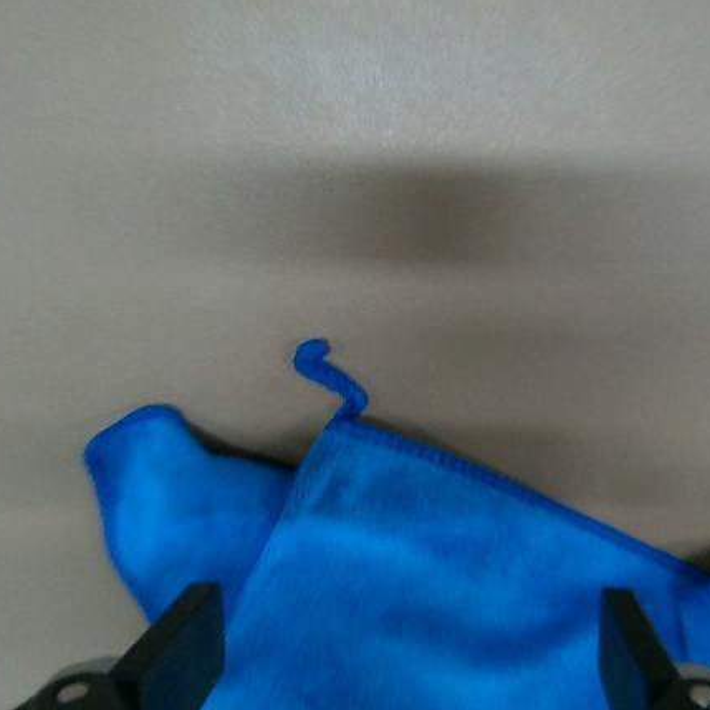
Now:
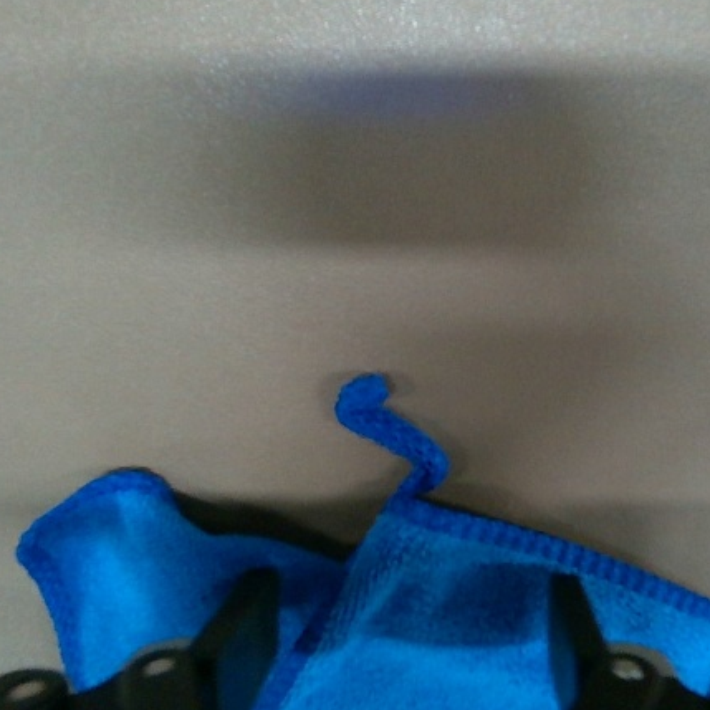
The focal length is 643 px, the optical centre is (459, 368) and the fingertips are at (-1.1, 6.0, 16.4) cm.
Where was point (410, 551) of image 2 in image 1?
[340, 450]
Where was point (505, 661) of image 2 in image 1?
[406, 535]
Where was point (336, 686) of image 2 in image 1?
[293, 558]
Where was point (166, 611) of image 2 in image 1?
[180, 498]
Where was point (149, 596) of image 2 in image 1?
[169, 488]
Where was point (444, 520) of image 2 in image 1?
[361, 431]
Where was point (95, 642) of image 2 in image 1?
[127, 523]
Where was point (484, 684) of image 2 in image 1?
[393, 554]
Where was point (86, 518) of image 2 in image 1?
[126, 438]
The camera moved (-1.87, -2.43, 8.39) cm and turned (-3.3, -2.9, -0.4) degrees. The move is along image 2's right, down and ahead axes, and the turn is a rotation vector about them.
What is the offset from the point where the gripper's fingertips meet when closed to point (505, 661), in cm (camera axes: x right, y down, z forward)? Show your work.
In image 1: (406, 535)
Lens distortion: small
With the camera's turn undone = (406, 535) rotated by (3.3, 2.9, 0.4) degrees = (438, 495)
Parallax in y = 495 - 661 = -166 px
Pixels from centre = 495 - 368 = 127 px
Depth = (focal length * move down - pixels from centre * move ahead) / parallax = (643 * (-2.43) - 127 * 8.39) / (-166) = (-1562.49 - 1065.53) / (-166) = -2628.02 / (-166) = 15.8 cm
Right of the camera = (x - centre x) * depth / focal length = (505 - 459) * 15.8 / 643 = 1.1 cm
Down from the camera = (y - centre y) * depth / focal length = (661 - 368) * 15.8 / 643 = 7.2 cm
Offset = (right, down, depth) - fingertips = (1.1, 7.2, 15.8) - (-1.1, 6.0, 16.4) = (2.2, 1.2, -0.6) cm
Between the fingers? maybe
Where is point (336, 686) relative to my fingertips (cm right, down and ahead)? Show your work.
In image 1: (293, 558)
Lens distortion: small
With the camera's turn undone = (293, 558) rotated by (3.3, 2.9, 0.4) degrees = (328, 515)
Parallax in y = 515 - 686 = -171 px
Pixels from centre = 515 - 368 = 147 px
Depth = (focal length * move down - pixels from centre * move ahead) / parallax = (643 * (-2.43) - 147 * 8.39) / (-171) = (-1562.49 - 1233.33) / (-171) = -2795.82 / (-171) = 16.3 cm
Right of the camera = (x - centre x) * depth / focal length = (336 - 459) * 16.3 / 643 = -3.1 cm
Down from the camera = (y - centre y) * depth / focal length = (686 - 368) * 16.3 / 643 = 8.1 cm
Offset = (right, down, depth) - fingertips = (-3.1, 8.1, 16.3) - (-1.1, 6.0, 16.4) = (-2.0, 2.1, -0.1) cm
Between the fingers? no
